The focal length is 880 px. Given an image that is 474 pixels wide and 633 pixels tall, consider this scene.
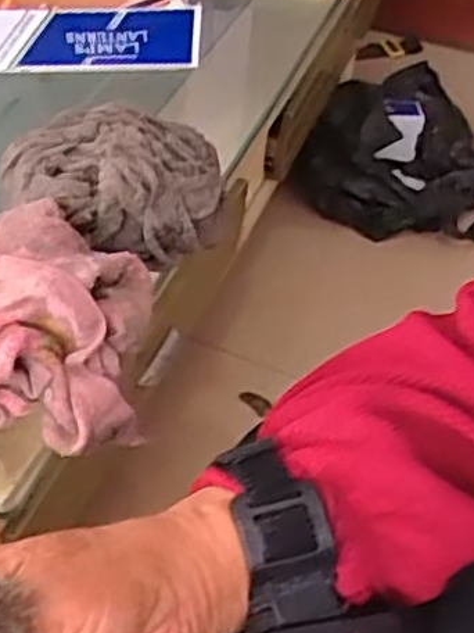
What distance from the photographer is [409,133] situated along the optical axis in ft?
4.592

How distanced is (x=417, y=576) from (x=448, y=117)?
1.159 metres

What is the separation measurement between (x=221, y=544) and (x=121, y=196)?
0.268 metres

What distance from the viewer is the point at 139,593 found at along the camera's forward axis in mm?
305

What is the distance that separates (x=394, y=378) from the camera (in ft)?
1.248

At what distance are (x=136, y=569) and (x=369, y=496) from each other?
99mm

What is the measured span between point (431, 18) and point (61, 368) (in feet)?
4.701

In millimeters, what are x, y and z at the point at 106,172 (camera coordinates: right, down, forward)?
(-81, -89, 540)

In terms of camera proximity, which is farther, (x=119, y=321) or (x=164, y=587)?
(x=119, y=321)

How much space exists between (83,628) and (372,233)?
1077mm

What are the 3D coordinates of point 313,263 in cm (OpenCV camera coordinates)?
(10.9, -7.7, 127.4)

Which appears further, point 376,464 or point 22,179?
point 22,179

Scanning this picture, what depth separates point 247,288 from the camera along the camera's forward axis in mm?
1217

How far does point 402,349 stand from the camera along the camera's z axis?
39.8 centimetres

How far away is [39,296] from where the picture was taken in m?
0.455

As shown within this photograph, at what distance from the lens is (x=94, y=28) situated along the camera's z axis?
2.005 feet

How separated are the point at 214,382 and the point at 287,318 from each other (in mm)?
188

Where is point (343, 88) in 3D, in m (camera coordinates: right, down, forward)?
(0.163, -0.353, 1.377)

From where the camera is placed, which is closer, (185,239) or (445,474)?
(445,474)

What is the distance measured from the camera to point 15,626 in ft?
0.882

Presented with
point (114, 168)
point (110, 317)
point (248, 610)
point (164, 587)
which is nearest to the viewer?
point (164, 587)

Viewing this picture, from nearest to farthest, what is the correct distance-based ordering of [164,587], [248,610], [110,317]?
[164,587] → [248,610] → [110,317]

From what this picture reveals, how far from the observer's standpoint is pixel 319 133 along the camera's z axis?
1.303 meters
